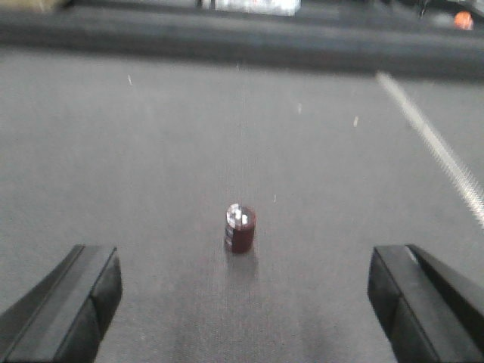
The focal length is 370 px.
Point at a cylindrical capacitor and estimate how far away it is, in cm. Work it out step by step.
Pixel: (239, 217)
Edges: (238, 253), (242, 206)
Span in the image = sqrt((242 - 238)^2 + (253 - 206)^2) = 47 px
True span: about 4.8 cm
Depth = focal length * true span / span in the image = 370 * 4.8 / 47 = 37.8 cm
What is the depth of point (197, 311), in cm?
32.9
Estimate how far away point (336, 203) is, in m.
0.457
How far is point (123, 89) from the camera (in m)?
0.642
